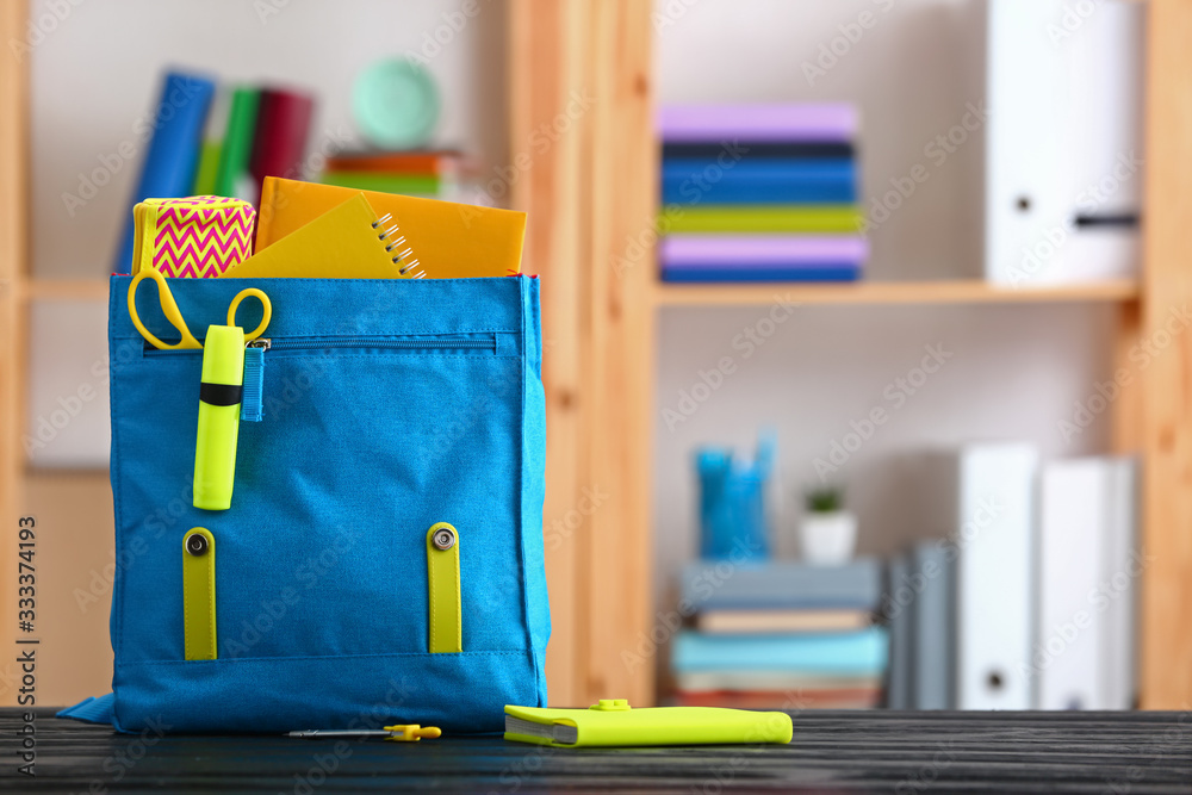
Operator: Estimate depth: the blue book seen at (x=786, y=653).
Robot: 2.09 metres
Operator: Estimate depth: the orange notebook seen at (x=417, y=222).
Robot: 1.18 metres
Operator: Estimate depth: the green book seen at (x=763, y=218).
Robot: 2.12 metres
Operator: Estimate depth: the blue backpack.
Robot: 1.14 metres
Operator: Estimate depth: the spot at (x=563, y=677).
Robot: 2.09 metres
Operator: Estimate depth: the white binder seen at (x=994, y=575).
Robot: 2.10 metres
